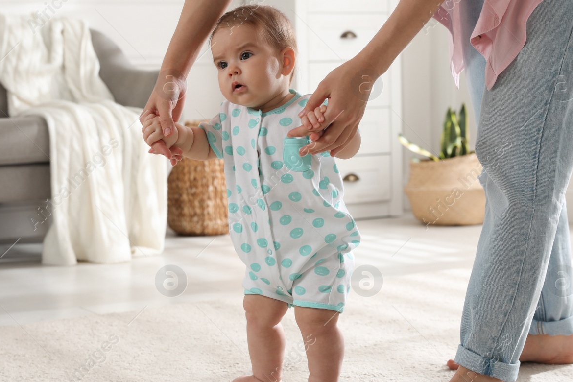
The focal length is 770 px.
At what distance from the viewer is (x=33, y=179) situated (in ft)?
7.69

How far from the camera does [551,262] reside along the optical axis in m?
1.20

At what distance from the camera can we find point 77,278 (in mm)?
2127

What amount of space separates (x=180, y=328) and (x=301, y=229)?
572mm

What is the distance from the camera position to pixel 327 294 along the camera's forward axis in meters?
1.04

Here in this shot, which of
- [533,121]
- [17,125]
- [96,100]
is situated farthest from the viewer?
[96,100]

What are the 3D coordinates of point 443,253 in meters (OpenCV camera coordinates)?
(0.49, 0.20, 2.43)

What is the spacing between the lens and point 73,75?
290 centimetres

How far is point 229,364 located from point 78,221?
124 centimetres

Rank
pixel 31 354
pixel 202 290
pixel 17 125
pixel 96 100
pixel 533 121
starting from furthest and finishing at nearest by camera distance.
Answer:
pixel 96 100, pixel 17 125, pixel 202 290, pixel 31 354, pixel 533 121

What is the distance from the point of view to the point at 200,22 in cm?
108

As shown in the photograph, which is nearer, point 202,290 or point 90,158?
point 202,290

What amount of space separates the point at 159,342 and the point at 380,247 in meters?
1.29

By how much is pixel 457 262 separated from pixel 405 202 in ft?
4.76

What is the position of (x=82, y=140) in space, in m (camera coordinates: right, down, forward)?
(-0.63, -0.16, 2.37)

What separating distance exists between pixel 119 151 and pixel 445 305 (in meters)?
1.20

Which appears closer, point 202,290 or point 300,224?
point 300,224

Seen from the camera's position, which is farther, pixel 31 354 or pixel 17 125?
pixel 17 125

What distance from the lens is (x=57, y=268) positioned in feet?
7.53

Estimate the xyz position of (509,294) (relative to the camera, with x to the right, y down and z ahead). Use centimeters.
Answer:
(28, 13, 97)

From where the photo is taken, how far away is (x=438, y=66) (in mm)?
3679

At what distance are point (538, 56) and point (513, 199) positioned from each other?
0.18 m

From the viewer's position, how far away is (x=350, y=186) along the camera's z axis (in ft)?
10.8
